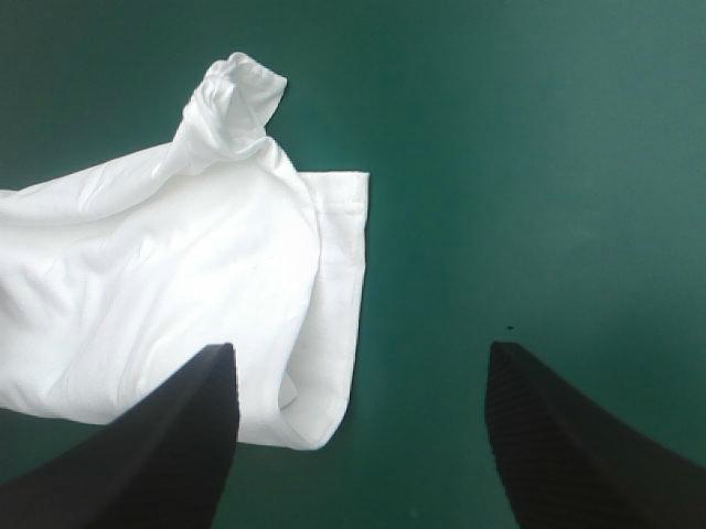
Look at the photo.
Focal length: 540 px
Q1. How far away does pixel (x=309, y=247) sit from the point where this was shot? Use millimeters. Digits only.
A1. 287

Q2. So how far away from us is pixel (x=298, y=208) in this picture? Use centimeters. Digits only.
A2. 29.4

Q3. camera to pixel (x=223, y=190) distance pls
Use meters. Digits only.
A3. 0.319

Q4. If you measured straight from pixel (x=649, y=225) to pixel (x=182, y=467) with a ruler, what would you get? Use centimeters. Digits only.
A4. 19.8

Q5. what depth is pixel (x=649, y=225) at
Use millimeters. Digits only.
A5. 218

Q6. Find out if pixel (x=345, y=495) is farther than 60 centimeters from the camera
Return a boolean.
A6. False

